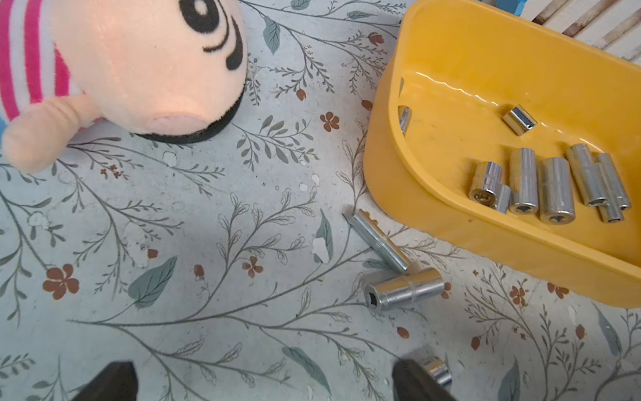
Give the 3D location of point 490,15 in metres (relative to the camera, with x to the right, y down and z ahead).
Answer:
(0.120, -0.126, 0.258)

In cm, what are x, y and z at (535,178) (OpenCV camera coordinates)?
(16.3, -1.7, 28.4)

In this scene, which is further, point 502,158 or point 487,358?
point 502,158

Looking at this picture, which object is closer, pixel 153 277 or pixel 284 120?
pixel 153 277

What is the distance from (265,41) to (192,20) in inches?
5.32

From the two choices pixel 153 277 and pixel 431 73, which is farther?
pixel 431 73

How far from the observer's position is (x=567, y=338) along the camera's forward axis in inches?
9.85

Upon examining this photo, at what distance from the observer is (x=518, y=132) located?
1.000 ft

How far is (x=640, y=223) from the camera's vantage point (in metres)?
0.302

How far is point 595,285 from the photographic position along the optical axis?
0.782ft

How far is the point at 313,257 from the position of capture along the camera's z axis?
0.216 m

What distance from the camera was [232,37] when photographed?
163mm

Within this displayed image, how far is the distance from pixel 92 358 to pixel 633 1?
439 millimetres

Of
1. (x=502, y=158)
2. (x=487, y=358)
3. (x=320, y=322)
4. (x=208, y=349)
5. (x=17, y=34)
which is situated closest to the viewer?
(x=17, y=34)

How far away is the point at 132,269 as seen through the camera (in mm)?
178

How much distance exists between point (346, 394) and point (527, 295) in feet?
0.472

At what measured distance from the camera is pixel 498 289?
0.247 m

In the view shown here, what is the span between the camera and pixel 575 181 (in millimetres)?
307

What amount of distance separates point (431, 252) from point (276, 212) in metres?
0.110

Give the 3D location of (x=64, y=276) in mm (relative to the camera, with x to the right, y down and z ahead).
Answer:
(-143, 40, 166)

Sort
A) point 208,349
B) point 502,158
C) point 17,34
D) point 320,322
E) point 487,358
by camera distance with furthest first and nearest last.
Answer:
1. point 502,158
2. point 487,358
3. point 320,322
4. point 208,349
5. point 17,34

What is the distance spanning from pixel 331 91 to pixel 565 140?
0.211 m

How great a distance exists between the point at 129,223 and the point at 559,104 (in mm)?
344
